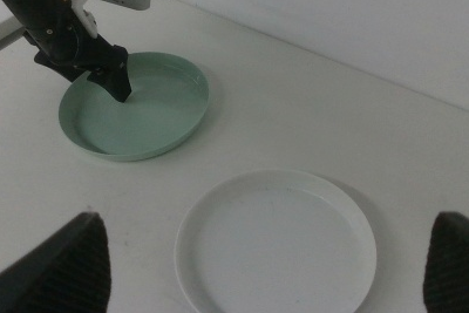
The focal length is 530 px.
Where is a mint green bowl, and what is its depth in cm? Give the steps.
Position in the image: (136, 129)
Edges: (67, 136), (205, 80)
Apparent size = sqrt((205 - 67)**2 + (136 - 80)**2) = 149 px
Actual size ~ 17.9 cm
Depth = focal length * actual size / apparent size = 530 * 17.9 / 149 = 63.7 cm
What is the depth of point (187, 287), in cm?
47.6
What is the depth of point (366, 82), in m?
0.68
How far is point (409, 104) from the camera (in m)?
0.65
